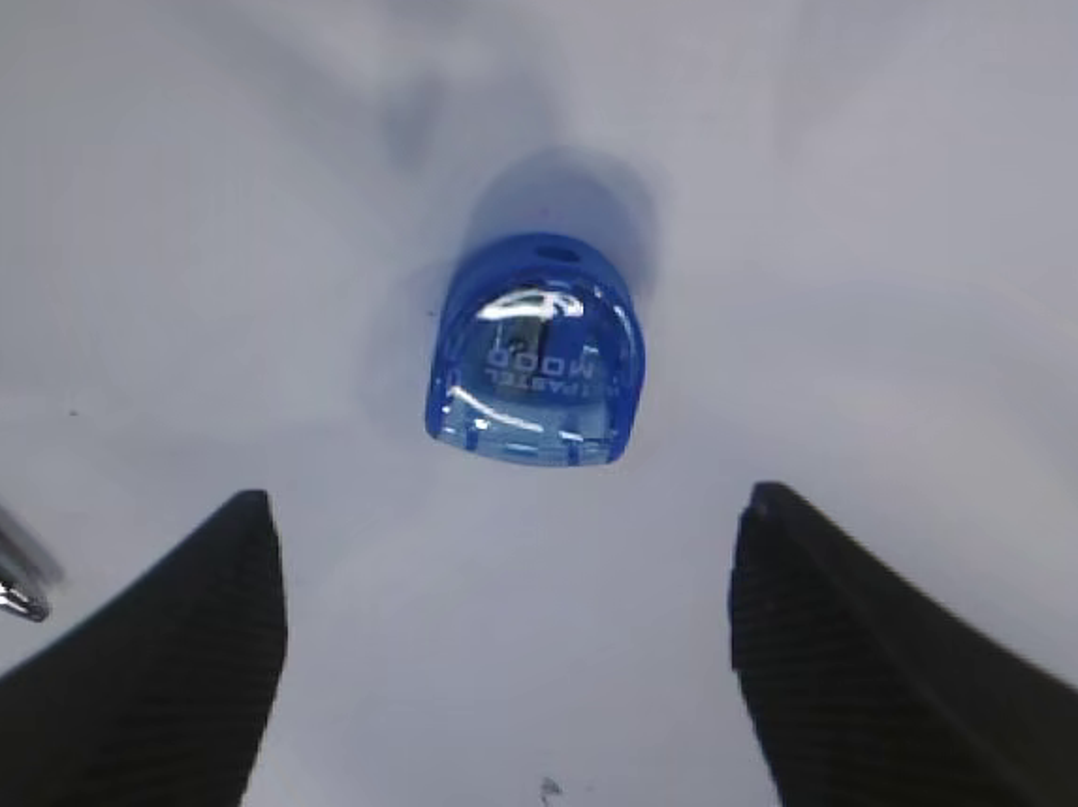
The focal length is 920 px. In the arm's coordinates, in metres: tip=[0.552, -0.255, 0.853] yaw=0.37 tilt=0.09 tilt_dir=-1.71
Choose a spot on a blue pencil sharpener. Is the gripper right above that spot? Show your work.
Blue pencil sharpener: at (539, 360)
Going straight down, the gripper lands at: (508, 362)
Offset right in the image ~ 0.005 m
Offset up in the image ~ 0.000 m
Image right, in the arm's axes = (cos(yaw), sin(yaw)) = (cos(0.37), sin(0.37)) = (0.932, 0.362)
Image up, in the arm's axes = (-sin(yaw), cos(yaw)) = (-0.362, 0.932)
Move = offset right * image right + offset up * image up = 0.005 * (0.932, 0.362) + 0.000 * (-0.362, 0.932) = (0.005, 0.002) m
Target = tip + move = (0.552, -0.255) + (0.005, 0.002) = (0.557, -0.253) m
Distance to move = sqrt(0.005**2 + 0.002**2) = 0.005 m
Lined up (within 0.02 m)? 0.005 < 0.02, so yes
